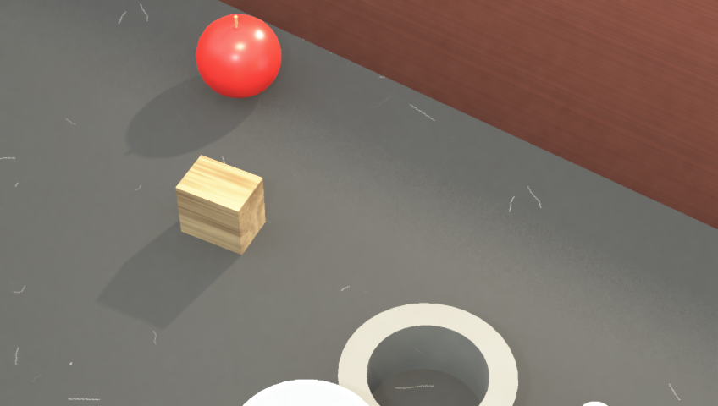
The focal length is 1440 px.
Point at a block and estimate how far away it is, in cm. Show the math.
Position in the image: (221, 204)
Endpoints: (206, 240), (234, 167)
Size in pixels = sqrt((234 - 206)^2 + (240 - 167)^2) = 78 px
Physical size ≈ 5.7 cm
Distance from the camera = focal length * physical size / size in pixels = 1440 * 5.7 / 78 = 105.2 cm
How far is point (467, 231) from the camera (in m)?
1.031
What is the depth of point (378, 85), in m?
1.131
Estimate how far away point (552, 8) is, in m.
1.485
